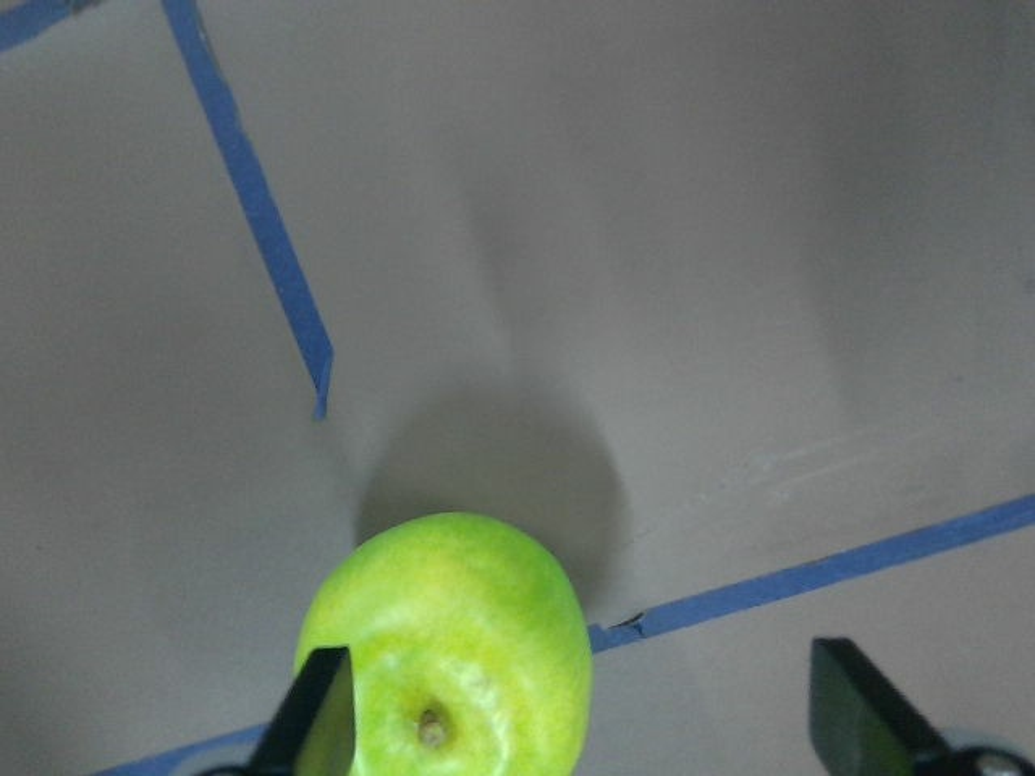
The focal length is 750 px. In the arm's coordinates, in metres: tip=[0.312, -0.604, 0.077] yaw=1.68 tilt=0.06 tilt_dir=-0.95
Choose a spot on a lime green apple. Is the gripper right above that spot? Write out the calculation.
Lime green apple: at (455, 610)
Where the gripper would land: (573, 578)
Gap right in the picture ≈ -0.029 m
Gap up in the picture ≈ 0.001 m
Picture right, in the arm's axes = (cos(yaw), sin(yaw)) = (cos(1.68), sin(1.68)) = (-0.109, 0.994)
Picture up, in the arm's axes = (-sin(yaw), cos(yaw)) = (-0.994, -0.109)
Move = gap right · picture right + gap up · picture up = -0.029 · (-0.109, 0.994) + 0.001 · (-0.994, -0.109) = (0.002, -0.029) m
New position = tip + move = (0.312, -0.604) + (0.002, -0.029) = (0.314, -0.633) m
Length of the move = √(0.002² + (-0.029)²) = 0.029 m
Lined up (within 0.02 m)? 0.029 ≥ 0.02, so no
